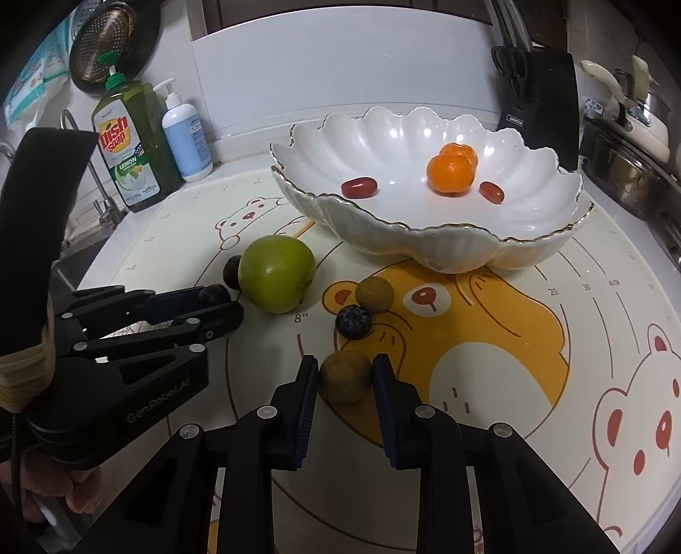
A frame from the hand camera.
What's the camera's distance to point 256,263? (in metres) Answer: 0.144 m.
Estimate how far from the lens point 531,438 is. (in metres) Answer: 0.100 m.
How much farther than point 336,467 is point 317,243 from the camera? (in metres) Answer: 0.106 m.
